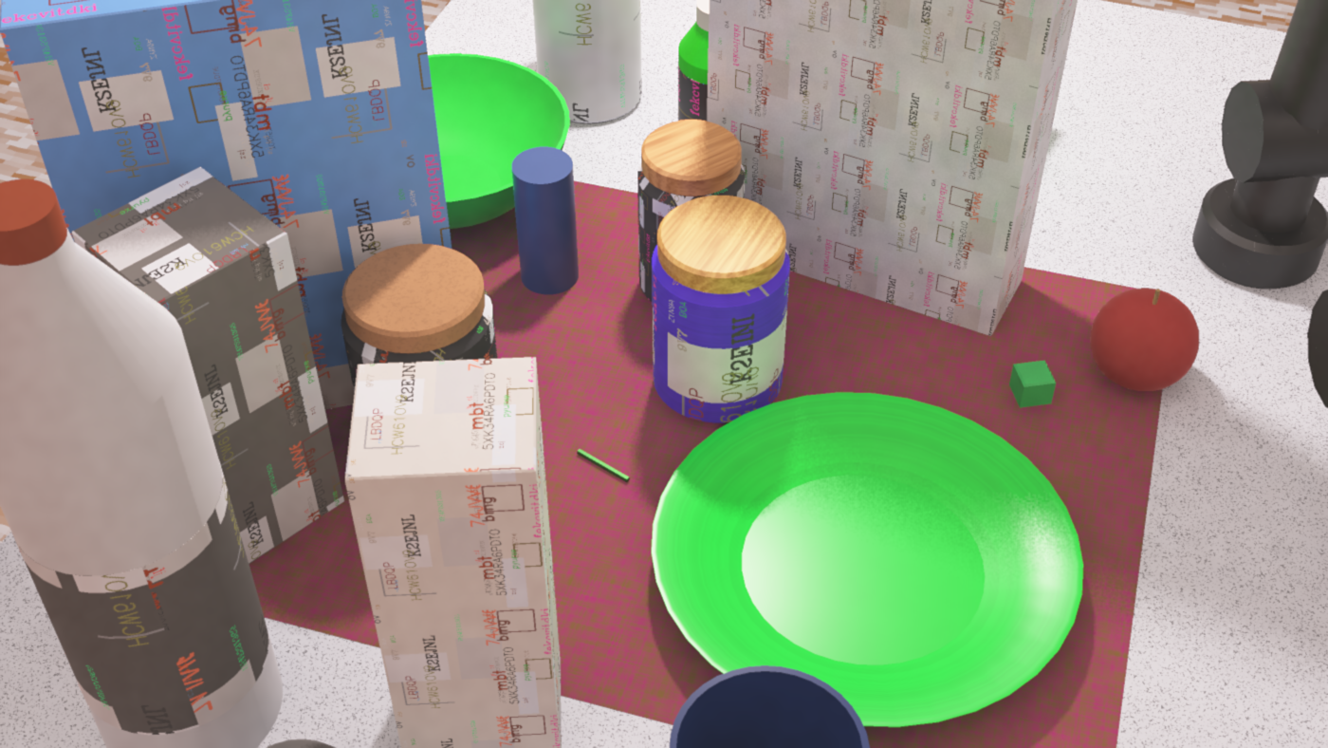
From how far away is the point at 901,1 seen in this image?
0.86m

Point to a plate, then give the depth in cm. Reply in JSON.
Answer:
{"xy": [870, 554], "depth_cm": 85.7}

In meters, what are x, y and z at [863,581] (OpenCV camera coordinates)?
(0.104, 0.108, 0.844)

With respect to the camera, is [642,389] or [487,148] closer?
[642,389]

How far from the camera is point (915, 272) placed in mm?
978

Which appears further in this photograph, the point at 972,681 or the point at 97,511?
the point at 972,681

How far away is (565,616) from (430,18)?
1.93m

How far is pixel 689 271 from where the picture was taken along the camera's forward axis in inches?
33.66

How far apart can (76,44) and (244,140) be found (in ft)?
0.30

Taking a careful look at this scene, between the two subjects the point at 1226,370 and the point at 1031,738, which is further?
the point at 1226,370

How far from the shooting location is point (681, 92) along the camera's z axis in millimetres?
1081

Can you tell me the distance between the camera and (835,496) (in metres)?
0.89

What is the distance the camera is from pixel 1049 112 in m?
0.91

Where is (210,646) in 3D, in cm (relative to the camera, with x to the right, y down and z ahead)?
(-20.0, 12.0, 71.3)

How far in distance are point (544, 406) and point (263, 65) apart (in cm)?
26.4

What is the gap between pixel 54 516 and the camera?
24.86 inches

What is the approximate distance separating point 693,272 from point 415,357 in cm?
15.2

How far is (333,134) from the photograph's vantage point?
0.81 meters

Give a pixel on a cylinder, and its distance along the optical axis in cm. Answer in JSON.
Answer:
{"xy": [545, 219], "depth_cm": 97.0}
